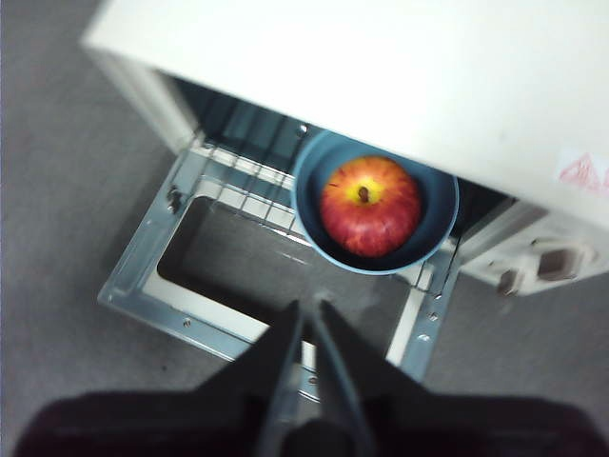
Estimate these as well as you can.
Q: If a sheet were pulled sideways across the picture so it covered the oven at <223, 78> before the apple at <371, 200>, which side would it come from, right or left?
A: Left
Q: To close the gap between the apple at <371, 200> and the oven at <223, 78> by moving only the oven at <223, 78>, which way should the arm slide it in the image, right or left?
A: Right
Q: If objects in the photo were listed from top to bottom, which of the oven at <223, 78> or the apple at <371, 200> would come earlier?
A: The oven
